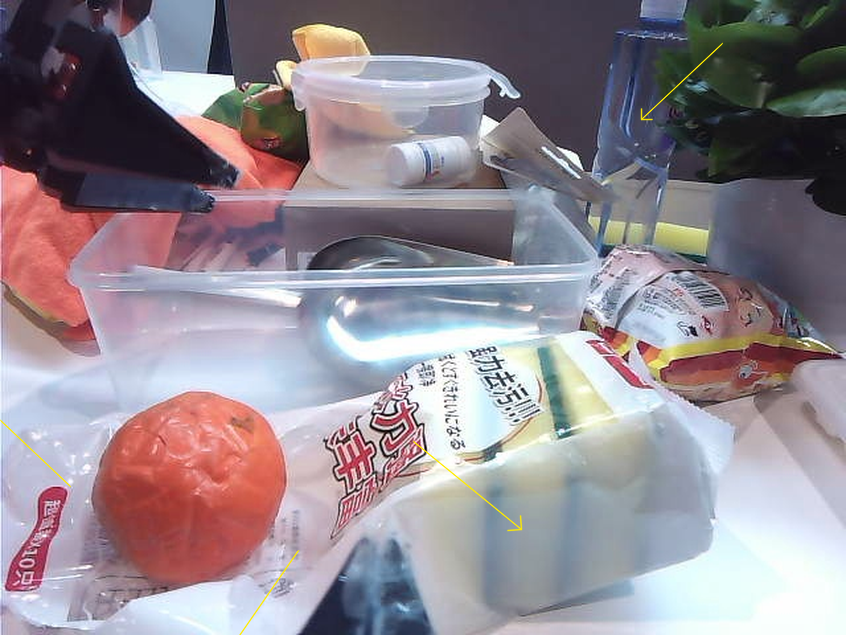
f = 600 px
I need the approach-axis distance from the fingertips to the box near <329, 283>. 21.3 centimetres.
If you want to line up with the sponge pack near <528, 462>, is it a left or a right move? Right.
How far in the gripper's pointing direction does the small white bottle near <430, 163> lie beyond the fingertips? 40.2 centimetres.
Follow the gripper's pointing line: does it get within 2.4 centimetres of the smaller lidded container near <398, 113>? No.
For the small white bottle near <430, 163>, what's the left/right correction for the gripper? Right by 1.1 centimetres.
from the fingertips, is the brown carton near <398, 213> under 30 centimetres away No.
